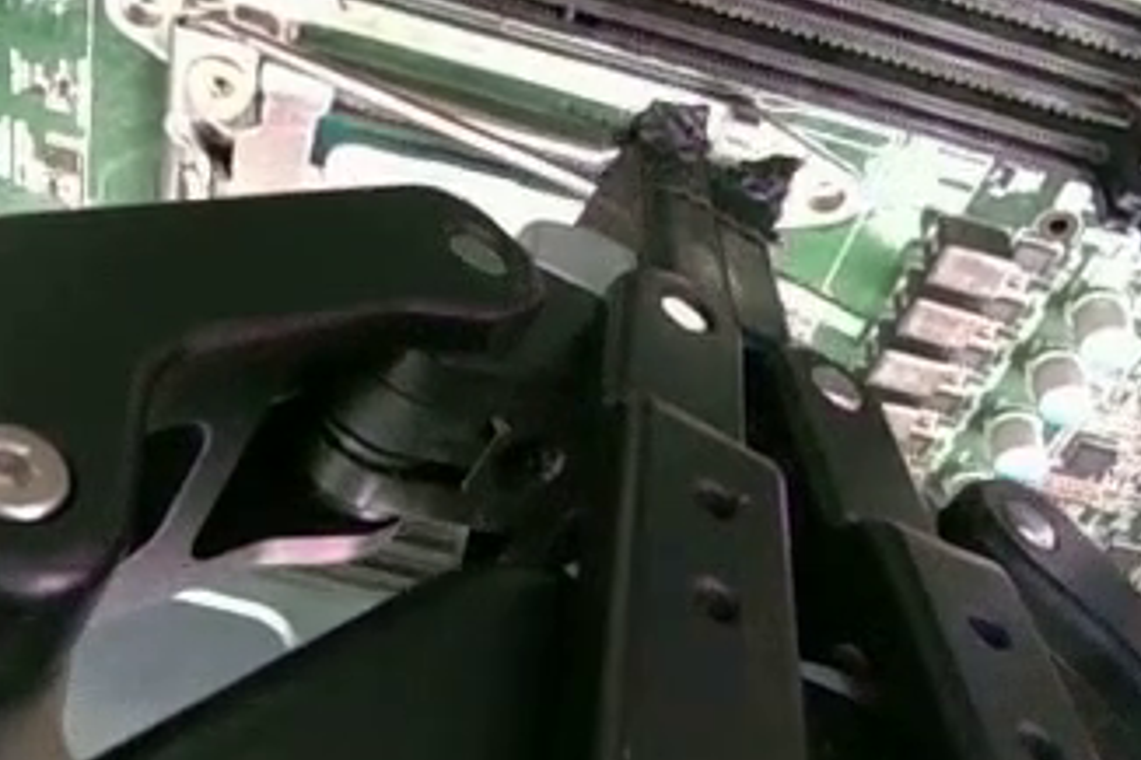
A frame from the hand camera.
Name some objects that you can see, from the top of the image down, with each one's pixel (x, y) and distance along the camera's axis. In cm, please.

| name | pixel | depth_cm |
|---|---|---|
| cylindrical capacitor | [1100, 323] | 19.2 |
| cylindrical capacitor | [1058, 387] | 20.0 |
| cylindrical capacitor | [1016, 443] | 20.9 |

